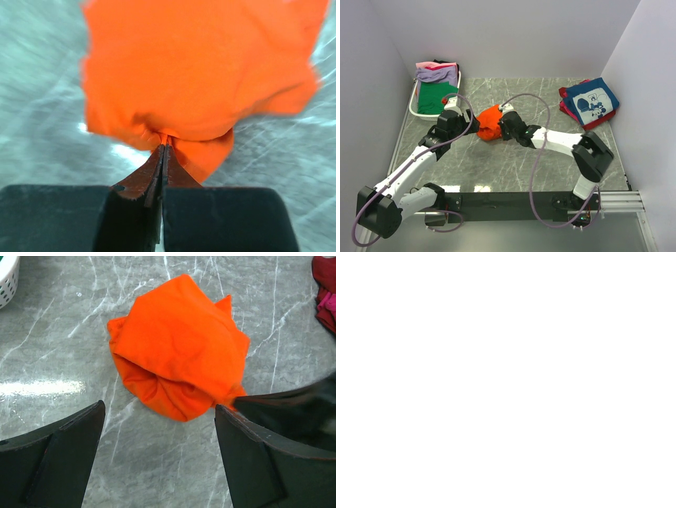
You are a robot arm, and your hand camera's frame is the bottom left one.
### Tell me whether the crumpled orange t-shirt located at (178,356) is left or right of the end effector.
right

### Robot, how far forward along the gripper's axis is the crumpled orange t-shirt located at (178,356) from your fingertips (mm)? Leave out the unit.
108

